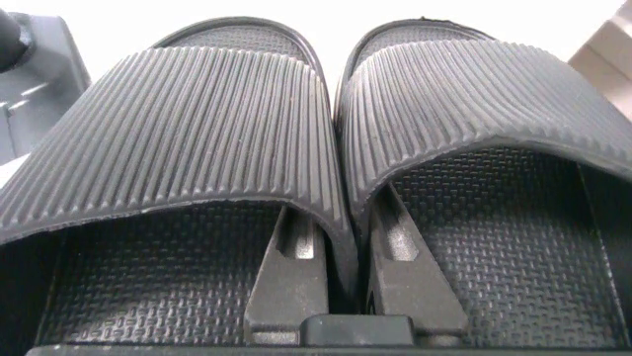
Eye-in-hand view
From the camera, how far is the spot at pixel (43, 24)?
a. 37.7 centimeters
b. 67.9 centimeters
a
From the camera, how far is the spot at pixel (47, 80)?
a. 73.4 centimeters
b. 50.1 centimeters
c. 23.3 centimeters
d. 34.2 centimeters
d
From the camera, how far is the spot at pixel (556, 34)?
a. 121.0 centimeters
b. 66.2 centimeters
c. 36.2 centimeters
c
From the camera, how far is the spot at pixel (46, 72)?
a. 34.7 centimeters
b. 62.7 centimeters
a
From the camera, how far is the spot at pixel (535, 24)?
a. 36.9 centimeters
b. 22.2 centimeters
a
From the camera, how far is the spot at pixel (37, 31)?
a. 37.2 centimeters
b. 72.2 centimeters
a
